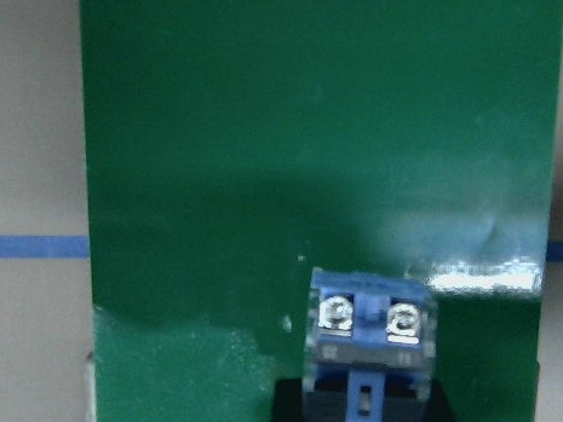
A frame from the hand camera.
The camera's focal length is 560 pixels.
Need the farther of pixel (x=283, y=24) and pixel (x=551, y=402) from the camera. Pixel (x=551, y=402) is the farther one.
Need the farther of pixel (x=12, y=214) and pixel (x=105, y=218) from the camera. Pixel (x=12, y=214) is the farther one.
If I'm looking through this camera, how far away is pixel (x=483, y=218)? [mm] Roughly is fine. Its depth is about 180 mm.
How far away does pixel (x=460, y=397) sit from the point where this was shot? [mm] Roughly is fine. About 191 mm.
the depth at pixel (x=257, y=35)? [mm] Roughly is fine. Estimated at 169 mm.
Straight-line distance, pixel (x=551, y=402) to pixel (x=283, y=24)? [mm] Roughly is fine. It's about 230 mm.
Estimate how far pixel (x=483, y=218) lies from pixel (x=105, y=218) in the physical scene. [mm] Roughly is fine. Roughly 120 mm.
